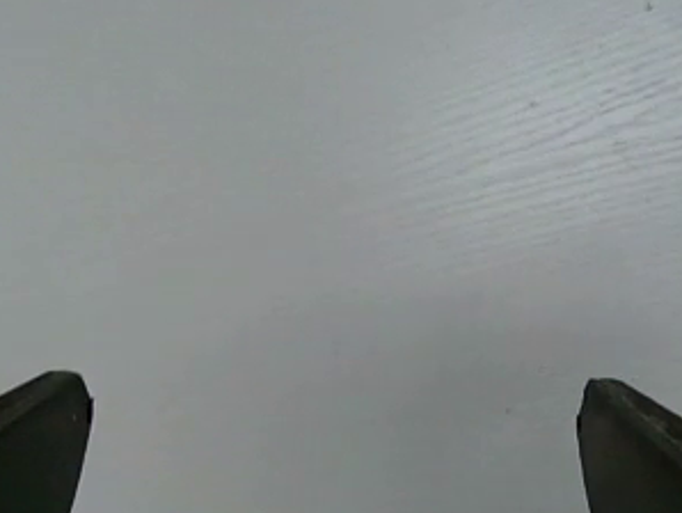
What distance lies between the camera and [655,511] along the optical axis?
10.9 cm

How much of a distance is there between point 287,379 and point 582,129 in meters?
0.160

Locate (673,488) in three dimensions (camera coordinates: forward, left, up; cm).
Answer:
(10.2, -3.9, -2.7)

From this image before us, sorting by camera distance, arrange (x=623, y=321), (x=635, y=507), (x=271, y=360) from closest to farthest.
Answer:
(x=635, y=507) → (x=623, y=321) → (x=271, y=360)

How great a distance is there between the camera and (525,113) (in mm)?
367

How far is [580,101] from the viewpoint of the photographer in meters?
0.361

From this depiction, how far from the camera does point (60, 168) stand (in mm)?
425

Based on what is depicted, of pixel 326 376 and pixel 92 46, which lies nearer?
pixel 326 376

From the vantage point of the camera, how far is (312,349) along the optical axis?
38.4cm

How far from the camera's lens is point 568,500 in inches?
13.78

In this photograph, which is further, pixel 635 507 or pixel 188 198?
pixel 188 198

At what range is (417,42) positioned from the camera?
1.253ft

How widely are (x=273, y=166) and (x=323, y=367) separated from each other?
0.090 meters

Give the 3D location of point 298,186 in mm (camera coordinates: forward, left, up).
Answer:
(392, 18, 30)

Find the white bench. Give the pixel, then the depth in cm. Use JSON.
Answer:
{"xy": [561, 81], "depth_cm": 36.4}

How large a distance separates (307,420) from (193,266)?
8.5 cm

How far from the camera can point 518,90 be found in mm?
369

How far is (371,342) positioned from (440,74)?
0.116 meters
